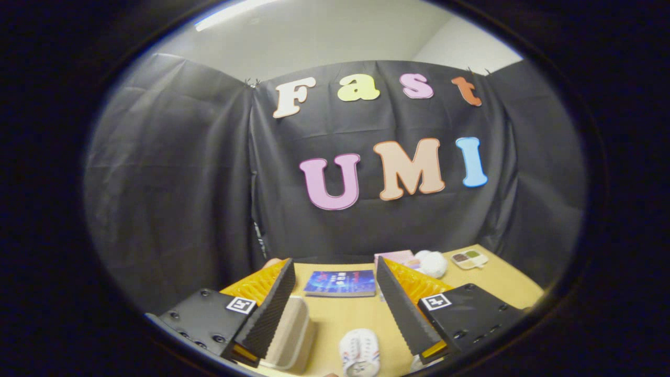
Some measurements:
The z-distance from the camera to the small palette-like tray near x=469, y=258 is 55 cm.
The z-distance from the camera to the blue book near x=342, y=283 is 55 cm.
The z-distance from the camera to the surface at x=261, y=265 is 89 cm.
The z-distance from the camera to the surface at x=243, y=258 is 80 cm.
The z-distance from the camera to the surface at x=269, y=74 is 89 cm.
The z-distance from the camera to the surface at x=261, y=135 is 91 cm.
